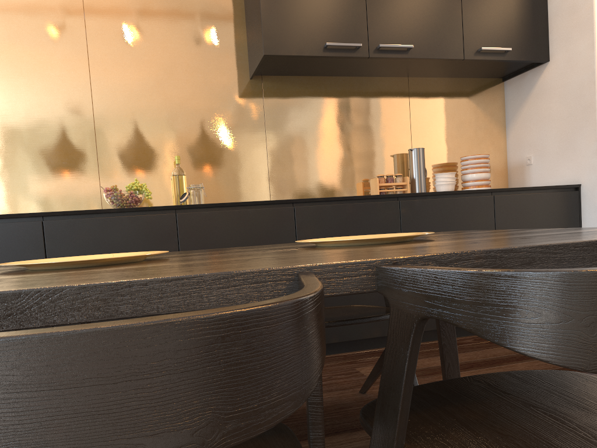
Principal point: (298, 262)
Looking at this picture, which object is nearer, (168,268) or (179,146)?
(168,268)

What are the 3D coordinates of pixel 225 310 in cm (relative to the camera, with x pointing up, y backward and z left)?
(-4, -39, 6)

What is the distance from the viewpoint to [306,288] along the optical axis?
1.64 feet

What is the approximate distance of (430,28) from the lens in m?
3.22

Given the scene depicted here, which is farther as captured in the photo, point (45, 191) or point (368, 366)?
point (45, 191)

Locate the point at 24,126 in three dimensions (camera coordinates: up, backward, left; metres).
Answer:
(0.81, -3.07, 1.64)

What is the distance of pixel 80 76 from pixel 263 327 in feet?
10.7

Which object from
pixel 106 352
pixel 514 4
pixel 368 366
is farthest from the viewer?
pixel 514 4

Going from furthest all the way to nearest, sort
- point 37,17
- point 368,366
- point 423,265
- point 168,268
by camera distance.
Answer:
point 37,17 → point 368,366 → point 168,268 → point 423,265

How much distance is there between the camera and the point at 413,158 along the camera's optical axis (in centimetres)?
358

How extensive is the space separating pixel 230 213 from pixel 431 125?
1850 mm

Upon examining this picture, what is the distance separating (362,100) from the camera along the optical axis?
362 centimetres

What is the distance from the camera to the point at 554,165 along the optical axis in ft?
11.5

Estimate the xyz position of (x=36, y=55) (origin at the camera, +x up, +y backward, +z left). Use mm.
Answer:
(1238, -3074, 1563)

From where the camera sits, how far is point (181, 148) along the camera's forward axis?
3.32 m

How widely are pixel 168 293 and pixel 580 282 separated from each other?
1.51 ft

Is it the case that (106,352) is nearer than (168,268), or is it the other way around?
(106,352)

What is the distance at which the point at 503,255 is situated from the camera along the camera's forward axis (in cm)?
77

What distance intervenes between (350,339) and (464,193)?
112 cm

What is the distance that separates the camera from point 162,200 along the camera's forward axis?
10.8ft

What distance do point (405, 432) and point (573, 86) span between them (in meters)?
3.31

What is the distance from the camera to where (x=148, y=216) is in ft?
8.57

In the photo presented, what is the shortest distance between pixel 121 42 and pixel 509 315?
3.28 meters
